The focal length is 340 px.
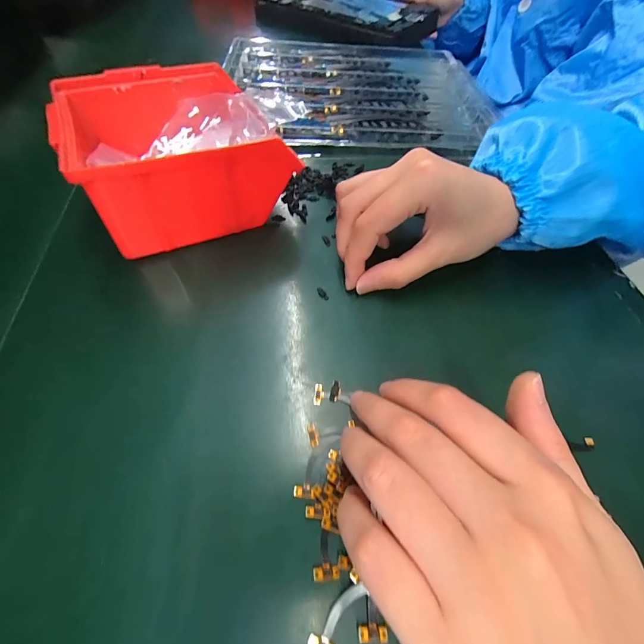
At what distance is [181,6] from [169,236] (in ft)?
2.174

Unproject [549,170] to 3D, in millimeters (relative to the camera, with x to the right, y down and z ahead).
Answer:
(136, -91, 202)

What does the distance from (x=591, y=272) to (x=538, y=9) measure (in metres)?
0.560

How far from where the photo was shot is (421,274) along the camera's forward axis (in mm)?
205

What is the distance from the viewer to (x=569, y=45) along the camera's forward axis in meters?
0.525

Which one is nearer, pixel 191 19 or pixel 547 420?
pixel 547 420

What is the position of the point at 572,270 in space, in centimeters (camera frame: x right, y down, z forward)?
(17.7, -3.6, 23.8)

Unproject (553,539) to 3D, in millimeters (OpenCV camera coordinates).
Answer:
(63, 60, 92)

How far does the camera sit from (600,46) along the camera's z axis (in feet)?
1.520

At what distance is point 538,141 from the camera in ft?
0.659

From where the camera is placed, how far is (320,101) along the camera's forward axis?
34.1 centimetres

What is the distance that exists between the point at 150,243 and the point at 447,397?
0.199 m

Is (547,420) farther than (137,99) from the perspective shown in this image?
No

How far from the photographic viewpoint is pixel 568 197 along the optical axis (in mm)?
196

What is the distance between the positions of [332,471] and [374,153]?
27.2 centimetres

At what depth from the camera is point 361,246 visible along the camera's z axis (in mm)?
195

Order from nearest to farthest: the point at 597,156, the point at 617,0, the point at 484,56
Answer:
the point at 597,156, the point at 617,0, the point at 484,56

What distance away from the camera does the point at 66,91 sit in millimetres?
227

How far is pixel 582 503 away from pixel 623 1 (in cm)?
65.2

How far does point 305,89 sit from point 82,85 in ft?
0.683

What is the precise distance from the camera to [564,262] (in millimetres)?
237

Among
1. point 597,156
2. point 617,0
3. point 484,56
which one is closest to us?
point 597,156

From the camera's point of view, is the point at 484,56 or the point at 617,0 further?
the point at 484,56
